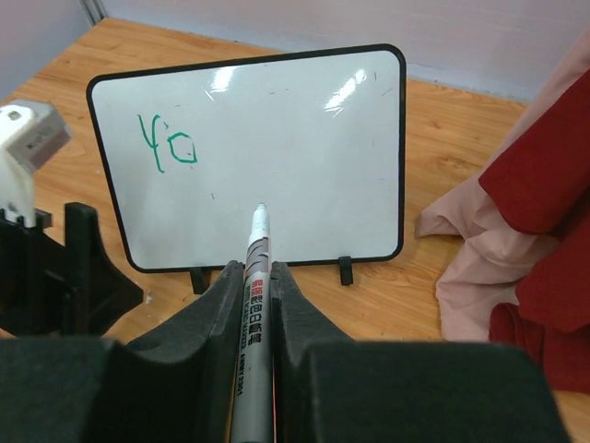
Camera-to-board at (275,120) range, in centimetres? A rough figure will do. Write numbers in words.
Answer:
thirty-six centimetres
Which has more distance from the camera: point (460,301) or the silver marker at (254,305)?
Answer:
point (460,301)
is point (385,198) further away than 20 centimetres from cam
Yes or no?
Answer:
yes
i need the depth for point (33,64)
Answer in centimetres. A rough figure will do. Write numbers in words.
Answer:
seventy-four centimetres
